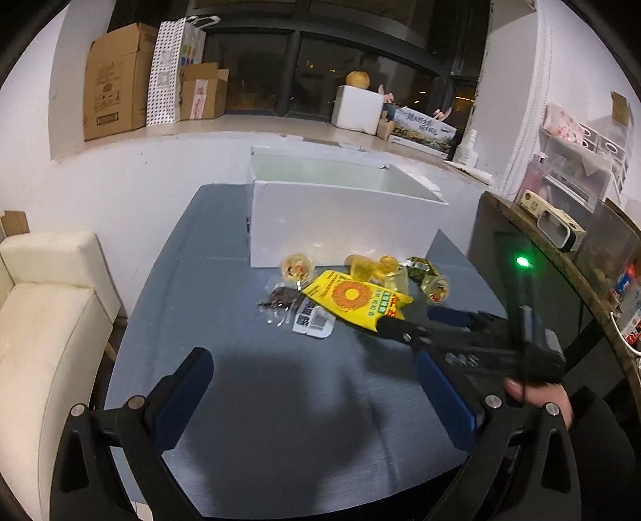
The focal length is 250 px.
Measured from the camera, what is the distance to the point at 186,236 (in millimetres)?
346

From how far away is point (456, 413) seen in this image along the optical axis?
0.067 metres

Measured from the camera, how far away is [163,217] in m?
0.549

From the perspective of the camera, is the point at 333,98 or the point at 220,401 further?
the point at 333,98

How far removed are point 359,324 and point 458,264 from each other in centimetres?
30.7

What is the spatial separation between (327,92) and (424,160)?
0.584 meters

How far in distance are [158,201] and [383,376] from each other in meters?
0.628

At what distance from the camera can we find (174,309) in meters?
0.241

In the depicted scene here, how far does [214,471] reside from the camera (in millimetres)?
133

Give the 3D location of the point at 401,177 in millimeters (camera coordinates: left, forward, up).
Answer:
(-166, 432, 194)

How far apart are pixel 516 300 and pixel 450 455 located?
0.523 feet

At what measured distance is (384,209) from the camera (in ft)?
0.997

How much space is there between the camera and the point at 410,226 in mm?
334

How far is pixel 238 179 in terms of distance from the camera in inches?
21.02

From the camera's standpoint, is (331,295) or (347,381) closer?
(347,381)

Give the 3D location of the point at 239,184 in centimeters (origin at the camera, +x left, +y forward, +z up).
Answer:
(17.9, 53.1, 21.7)

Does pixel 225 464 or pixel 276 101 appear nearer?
pixel 225 464

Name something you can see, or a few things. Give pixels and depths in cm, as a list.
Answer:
- yellow bag [357, 299]: 28.4 cm
